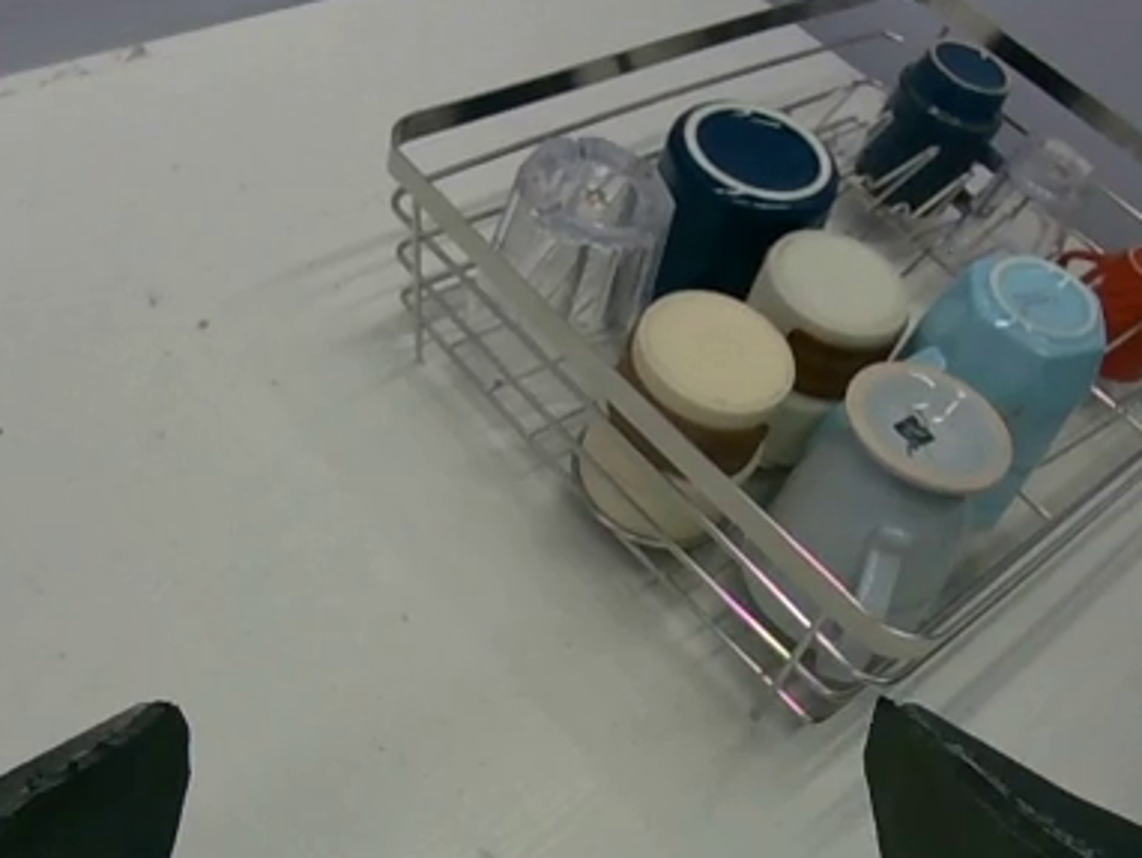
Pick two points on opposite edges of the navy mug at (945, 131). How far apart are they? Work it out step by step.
Real size ≈ 6.5 cm
Edge pixels: (890, 103), (991, 155)
Size in pixels = sqrt((991 - 890)^2 + (155 - 103)^2) = 114 px
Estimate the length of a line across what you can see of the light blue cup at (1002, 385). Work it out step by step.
Real size ≈ 7.2 cm
Edge pixels: (919, 326), (1061, 426)
Size in pixels = sqrt((1061 - 919)^2 + (426 - 326)^2) = 174 px
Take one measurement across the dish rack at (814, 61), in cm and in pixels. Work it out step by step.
Real size ≈ 31.3 cm
Edge pixels: (607, 57), (1093, 523)
Size in pixels = sqrt((1093 - 607)^2 + (523 - 57)^2) = 673 px
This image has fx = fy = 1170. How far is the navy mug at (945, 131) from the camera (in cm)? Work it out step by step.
Distance = focal length * real size / size in pixels = 1170 * 6.5 / 114 = 66.7 cm
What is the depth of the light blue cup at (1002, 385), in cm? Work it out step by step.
Distance = focal length * real size / size in pixels = 1170 * 7.2 / 174 = 48.4 cm
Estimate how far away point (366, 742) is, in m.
0.44
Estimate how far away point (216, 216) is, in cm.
58.6
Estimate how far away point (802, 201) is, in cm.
51.7
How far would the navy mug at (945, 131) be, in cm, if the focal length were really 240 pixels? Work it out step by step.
Distance = focal length * real size / size in pixels = 240 * 6.5 / 114 = 13.7 cm
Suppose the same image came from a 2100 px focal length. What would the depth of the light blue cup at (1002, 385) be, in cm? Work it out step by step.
Distance = focal length * real size / size in pixels = 2100 * 7.2 / 174 = 86.9 cm
